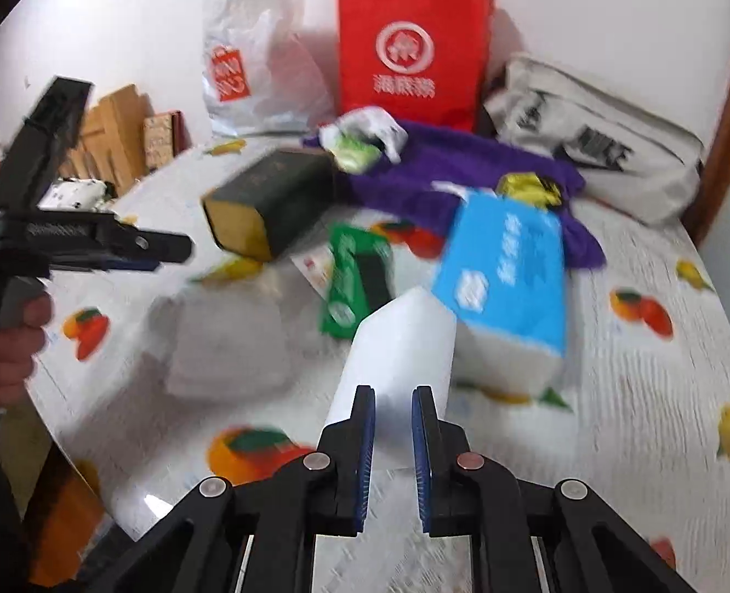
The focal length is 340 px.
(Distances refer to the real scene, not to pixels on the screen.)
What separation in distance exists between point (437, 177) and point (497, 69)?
29.2cm

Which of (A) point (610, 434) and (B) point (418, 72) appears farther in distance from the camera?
(B) point (418, 72)

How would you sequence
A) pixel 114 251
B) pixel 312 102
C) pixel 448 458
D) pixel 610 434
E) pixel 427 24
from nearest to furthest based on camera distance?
pixel 448 458, pixel 114 251, pixel 610 434, pixel 427 24, pixel 312 102

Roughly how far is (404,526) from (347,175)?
0.318 m

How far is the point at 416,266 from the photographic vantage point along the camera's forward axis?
29.6 cm

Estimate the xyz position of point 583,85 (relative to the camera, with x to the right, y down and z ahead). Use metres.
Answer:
(0.300, -0.307, 0.333)

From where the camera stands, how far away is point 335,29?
1.652 ft

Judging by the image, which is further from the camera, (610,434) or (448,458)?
(610,434)

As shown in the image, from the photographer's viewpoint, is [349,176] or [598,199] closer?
[349,176]

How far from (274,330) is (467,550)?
0.649 feet

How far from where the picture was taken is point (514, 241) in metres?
0.222

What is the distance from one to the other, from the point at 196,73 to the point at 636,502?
108.0 centimetres

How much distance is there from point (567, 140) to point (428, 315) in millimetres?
401

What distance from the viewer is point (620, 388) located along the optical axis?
0.197 meters

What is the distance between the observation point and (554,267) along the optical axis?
0.674 feet

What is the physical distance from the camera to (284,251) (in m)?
0.309

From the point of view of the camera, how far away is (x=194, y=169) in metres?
0.472

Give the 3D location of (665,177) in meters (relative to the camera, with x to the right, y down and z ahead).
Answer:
(0.422, -0.179, 0.315)

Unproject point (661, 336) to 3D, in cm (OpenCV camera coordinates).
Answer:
(28.0, 3.5, 22.6)

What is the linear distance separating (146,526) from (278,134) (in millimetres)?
589

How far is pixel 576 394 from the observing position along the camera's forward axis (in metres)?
0.198

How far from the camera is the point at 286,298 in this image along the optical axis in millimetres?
270

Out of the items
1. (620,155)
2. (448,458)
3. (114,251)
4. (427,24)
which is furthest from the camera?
(427,24)
